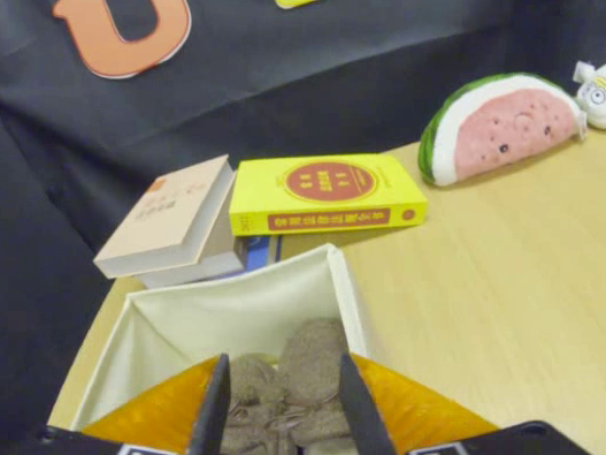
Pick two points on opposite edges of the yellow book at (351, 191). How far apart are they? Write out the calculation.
Real size ≈ 25.9 cm
Edge pixels: (233, 198), (419, 188)
Apparent size = √((419 - 233)² + (198 - 188)²) = 186 px
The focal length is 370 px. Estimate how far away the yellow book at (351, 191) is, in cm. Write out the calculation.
Depth = focal length · real size / apparent size = 370 · 25.9 / 186 = 51.5 cm
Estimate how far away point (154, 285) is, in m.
0.489
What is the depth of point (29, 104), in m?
0.692
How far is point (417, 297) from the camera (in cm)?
38.5
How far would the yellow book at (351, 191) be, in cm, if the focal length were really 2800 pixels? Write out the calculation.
Depth = focal length · real size / apparent size = 2800 · 25.9 / 186 = 389.9 cm
